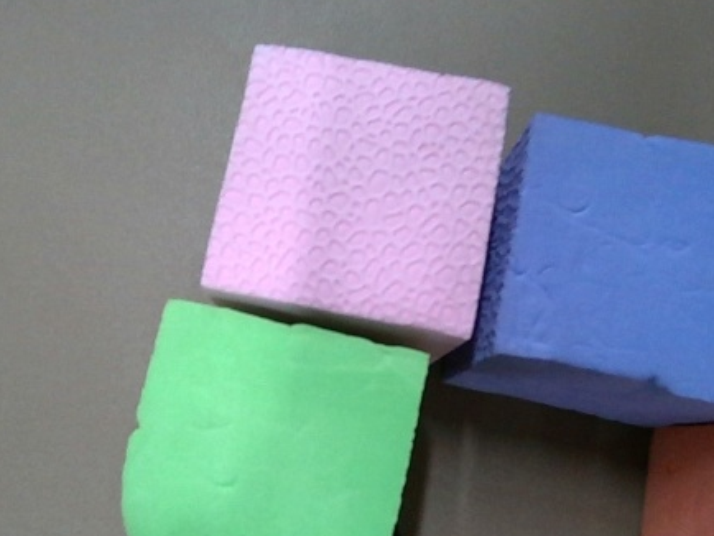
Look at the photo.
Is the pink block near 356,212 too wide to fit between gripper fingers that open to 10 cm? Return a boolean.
false
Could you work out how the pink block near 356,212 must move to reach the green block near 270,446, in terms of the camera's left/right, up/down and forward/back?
left: 1.8 cm, down: 4.9 cm, back: 0.8 cm
